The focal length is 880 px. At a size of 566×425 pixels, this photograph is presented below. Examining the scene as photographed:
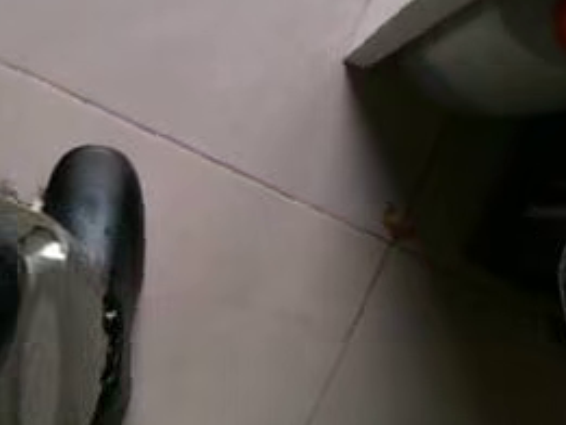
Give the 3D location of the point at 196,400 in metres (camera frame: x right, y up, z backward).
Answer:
(-0.065, -0.137, -0.651)

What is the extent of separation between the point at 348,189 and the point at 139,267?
0.527 ft

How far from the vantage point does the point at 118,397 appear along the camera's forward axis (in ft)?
2.04

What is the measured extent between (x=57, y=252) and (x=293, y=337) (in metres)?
0.34

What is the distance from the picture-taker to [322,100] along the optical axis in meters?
0.63

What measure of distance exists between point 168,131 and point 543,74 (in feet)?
0.93

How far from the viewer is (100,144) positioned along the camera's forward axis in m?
0.63

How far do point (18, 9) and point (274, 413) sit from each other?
1.150ft

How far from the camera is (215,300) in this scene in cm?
64.7

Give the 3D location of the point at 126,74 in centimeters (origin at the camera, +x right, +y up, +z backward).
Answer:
(-11.5, 10.1, -62.8)

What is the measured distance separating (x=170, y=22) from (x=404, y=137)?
7.45 inches

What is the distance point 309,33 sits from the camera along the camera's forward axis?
62.8 centimetres

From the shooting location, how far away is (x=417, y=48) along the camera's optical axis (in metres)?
0.56

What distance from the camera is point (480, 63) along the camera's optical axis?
0.49 metres

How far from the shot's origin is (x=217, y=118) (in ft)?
2.08

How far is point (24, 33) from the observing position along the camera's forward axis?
24.49 inches

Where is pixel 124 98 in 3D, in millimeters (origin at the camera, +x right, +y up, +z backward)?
(-116, 84, -630)

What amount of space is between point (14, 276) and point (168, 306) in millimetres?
550
